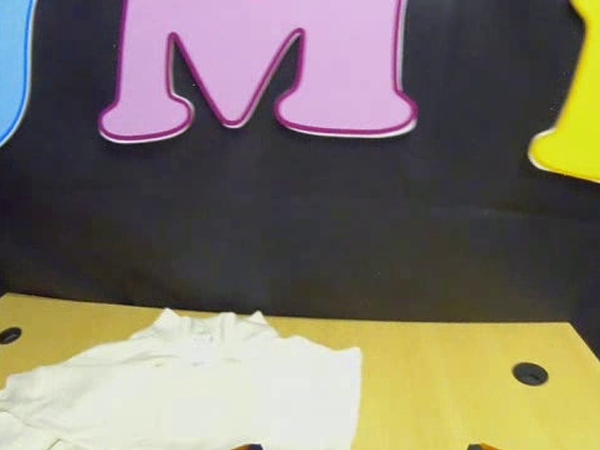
Which one is farther, camera-wise: the spot at (x=594, y=328) or the spot at (x=404, y=46)? Tell me briefly. That's the spot at (x=594, y=328).
The spot at (x=497, y=440) vs the spot at (x=531, y=383): is the first one farther from the camera? Return a boolean. false
I'd like the distance from the camera to the spot at (x=534, y=72). In centimeters, please. Tell me briefly. Close to 38.4 cm.
Depth of the garment at (x=201, y=405) from the viewer, in centimeters? Tell me briefly. Estimated at 40.9 cm.
